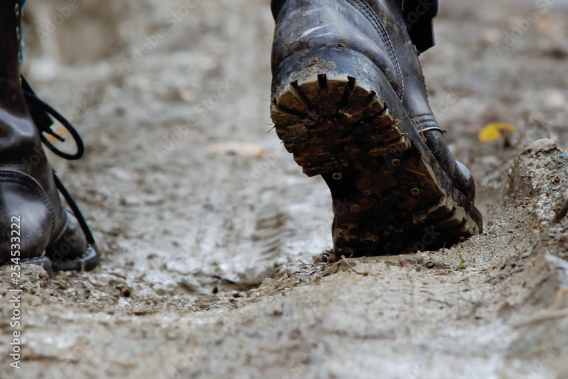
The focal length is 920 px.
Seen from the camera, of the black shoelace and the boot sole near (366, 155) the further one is the black shoelace.
